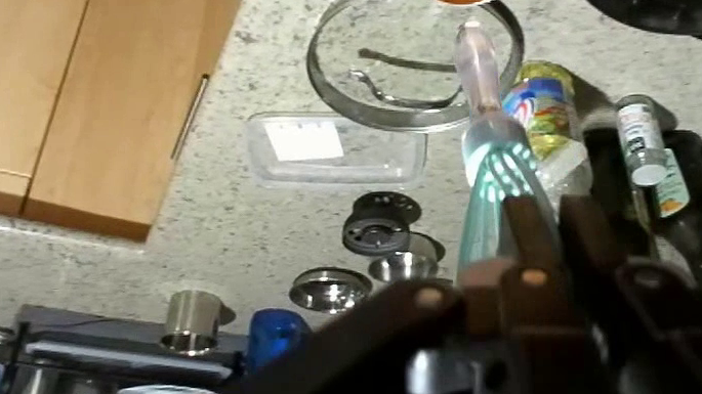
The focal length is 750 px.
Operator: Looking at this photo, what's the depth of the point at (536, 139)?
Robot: about 76.9 cm
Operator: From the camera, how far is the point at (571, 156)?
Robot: about 78.3 cm
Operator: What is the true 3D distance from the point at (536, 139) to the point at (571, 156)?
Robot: about 4.6 cm
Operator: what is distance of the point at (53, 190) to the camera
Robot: about 129.1 cm
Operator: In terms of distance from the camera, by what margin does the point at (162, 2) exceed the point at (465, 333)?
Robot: about 146.0 cm
